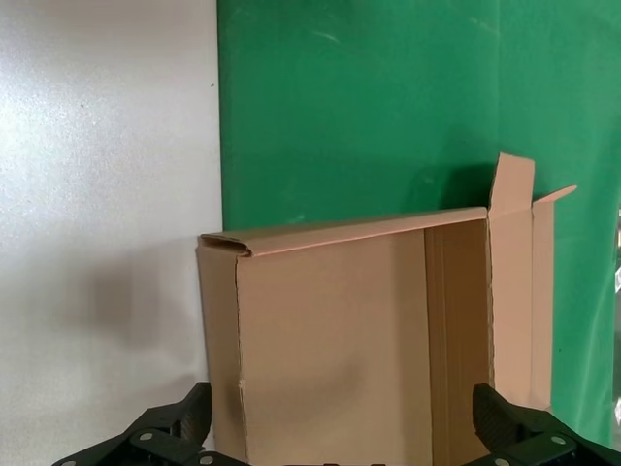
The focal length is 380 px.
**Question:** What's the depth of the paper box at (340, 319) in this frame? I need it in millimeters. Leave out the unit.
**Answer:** 249

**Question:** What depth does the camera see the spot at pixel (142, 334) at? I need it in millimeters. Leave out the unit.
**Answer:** 176

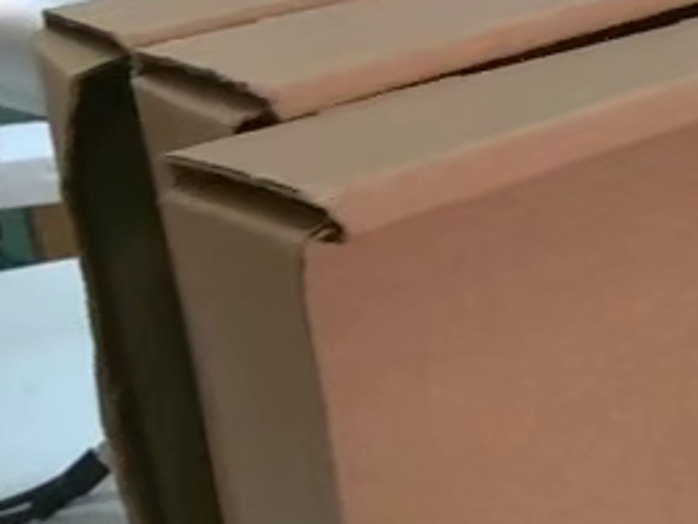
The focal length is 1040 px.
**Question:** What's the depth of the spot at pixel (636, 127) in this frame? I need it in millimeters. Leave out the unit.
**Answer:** 152

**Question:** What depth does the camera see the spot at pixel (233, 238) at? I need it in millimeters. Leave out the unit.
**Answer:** 154

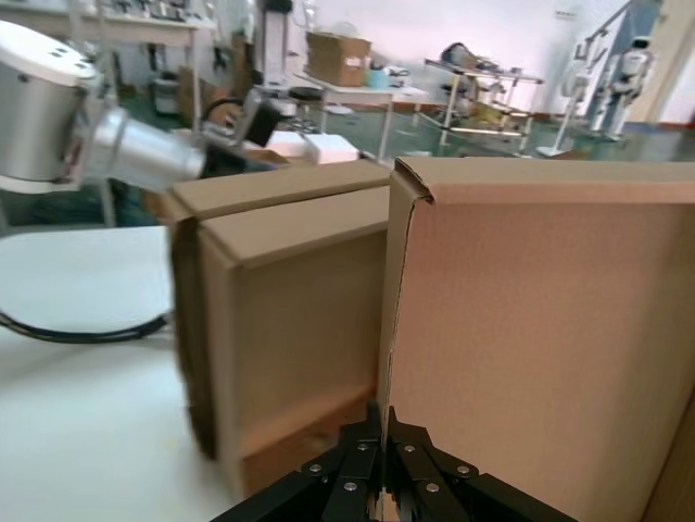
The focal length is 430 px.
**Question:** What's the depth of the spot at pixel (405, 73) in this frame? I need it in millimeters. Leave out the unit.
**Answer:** 3067

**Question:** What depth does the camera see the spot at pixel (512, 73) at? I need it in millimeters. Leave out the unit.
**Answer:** 4449

